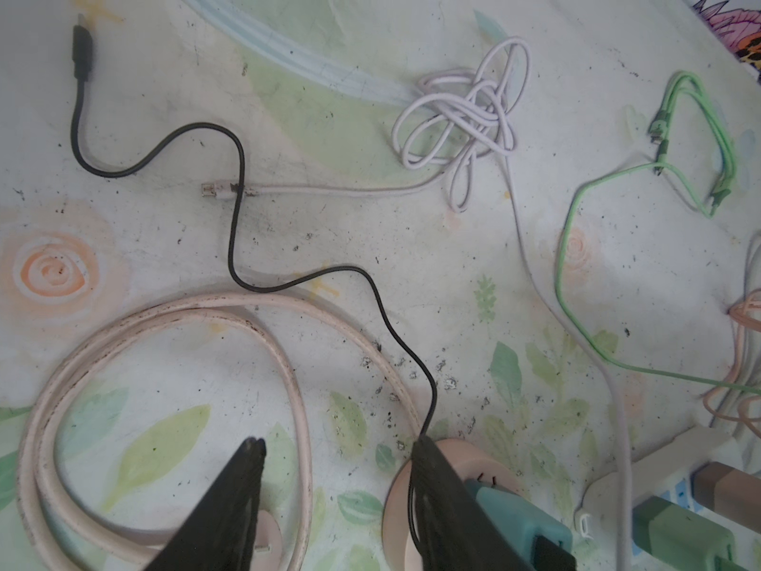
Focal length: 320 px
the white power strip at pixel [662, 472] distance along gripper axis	0.118 meters
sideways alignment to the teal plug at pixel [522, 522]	Right 0.096 meters
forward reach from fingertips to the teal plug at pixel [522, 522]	0.032 meters
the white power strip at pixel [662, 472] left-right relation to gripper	Right
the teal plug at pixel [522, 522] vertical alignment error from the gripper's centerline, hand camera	Down 0.093 meters
